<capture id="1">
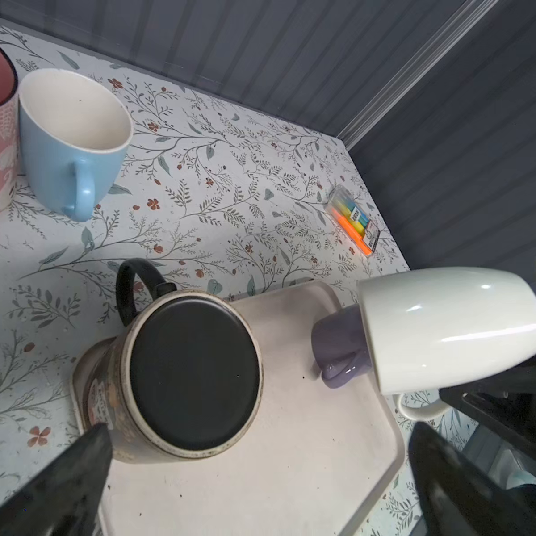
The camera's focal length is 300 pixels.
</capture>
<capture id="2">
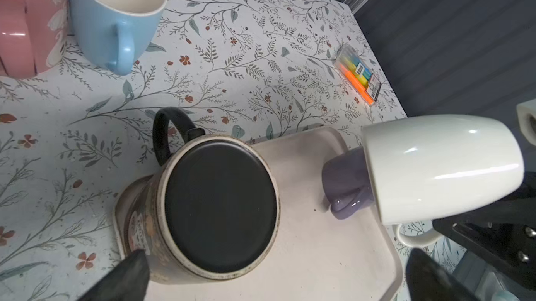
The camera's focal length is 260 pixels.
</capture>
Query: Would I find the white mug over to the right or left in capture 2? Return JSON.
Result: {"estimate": "right"}
